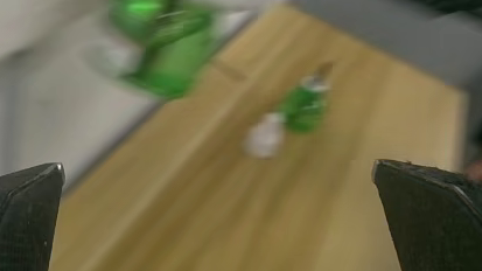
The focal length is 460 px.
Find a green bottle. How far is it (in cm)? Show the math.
Location: (304, 106)
Edges: (287, 94), (326, 100)
Size in pixels = √((326 − 287)² + (100 − 94)²) = 39 px
Physical size ≈ 4.0 cm
Depth = focal length × physical size ÷ size in pixels = 460 × 4.0 ÷ 39 = 47.2 cm
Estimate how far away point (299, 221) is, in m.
0.39
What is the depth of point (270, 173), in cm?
42.6
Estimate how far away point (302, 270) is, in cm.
35.6
